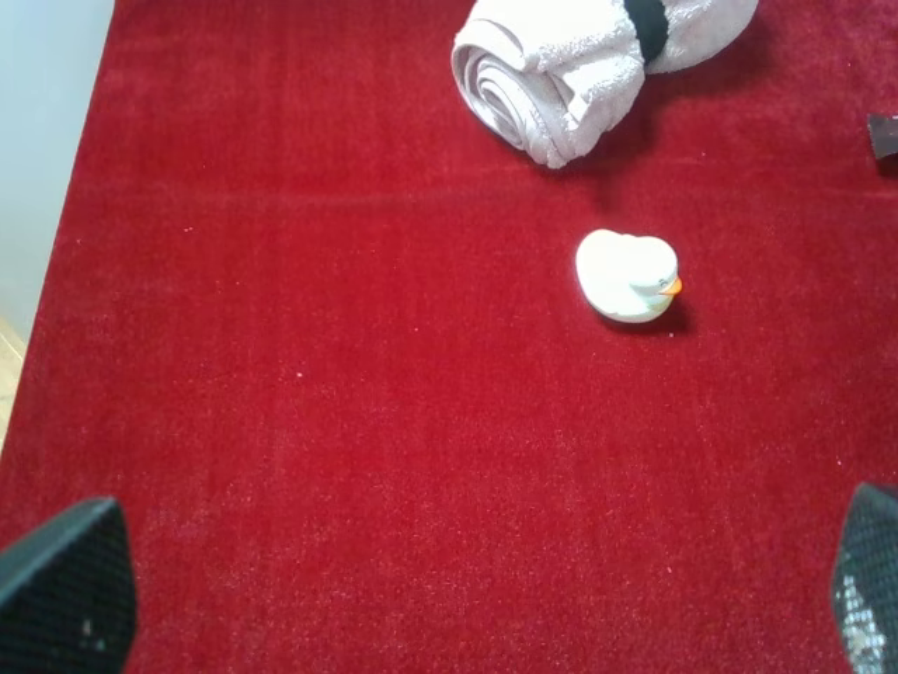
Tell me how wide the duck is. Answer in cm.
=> 5.0 centimeters
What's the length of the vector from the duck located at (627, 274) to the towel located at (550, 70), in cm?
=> 10.7 centimeters
